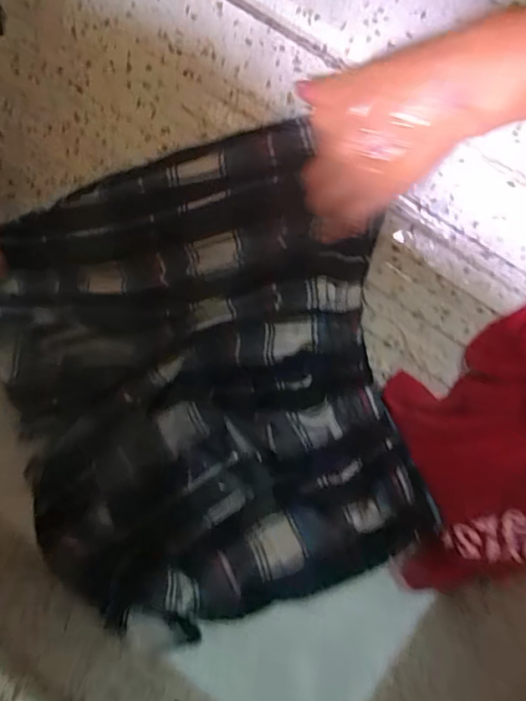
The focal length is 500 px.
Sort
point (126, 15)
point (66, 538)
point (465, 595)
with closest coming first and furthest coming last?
point (126, 15) → point (465, 595) → point (66, 538)

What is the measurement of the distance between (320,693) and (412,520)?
6.26 inches

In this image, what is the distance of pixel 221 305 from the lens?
433 millimetres

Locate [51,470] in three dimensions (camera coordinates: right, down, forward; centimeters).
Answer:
(-19.2, 10.7, 47.2)

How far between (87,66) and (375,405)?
377 mm

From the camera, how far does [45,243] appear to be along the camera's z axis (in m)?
0.47

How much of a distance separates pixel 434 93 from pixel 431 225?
0.442 ft

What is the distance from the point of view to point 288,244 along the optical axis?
0.40 metres

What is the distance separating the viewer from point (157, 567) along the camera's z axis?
1.519 ft

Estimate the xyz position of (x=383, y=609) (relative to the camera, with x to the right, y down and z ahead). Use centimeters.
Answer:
(10.4, 22.1, 46.2)

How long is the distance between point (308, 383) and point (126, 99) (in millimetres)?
287

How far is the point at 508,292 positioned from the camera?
14.37 inches

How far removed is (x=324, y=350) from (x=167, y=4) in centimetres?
30.1

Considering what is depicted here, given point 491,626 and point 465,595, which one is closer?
point 491,626

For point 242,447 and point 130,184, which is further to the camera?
point 242,447

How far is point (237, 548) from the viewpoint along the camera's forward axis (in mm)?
470

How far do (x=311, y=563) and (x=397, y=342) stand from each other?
209 mm

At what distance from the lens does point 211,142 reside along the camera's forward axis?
1.284 ft

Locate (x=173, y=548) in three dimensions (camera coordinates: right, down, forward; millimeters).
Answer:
(-79, 173, 470)

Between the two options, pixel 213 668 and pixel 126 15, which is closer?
pixel 126 15

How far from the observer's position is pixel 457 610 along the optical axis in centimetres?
42.0

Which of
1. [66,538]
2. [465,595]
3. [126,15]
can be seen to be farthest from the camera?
[66,538]

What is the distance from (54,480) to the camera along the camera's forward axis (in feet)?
1.55
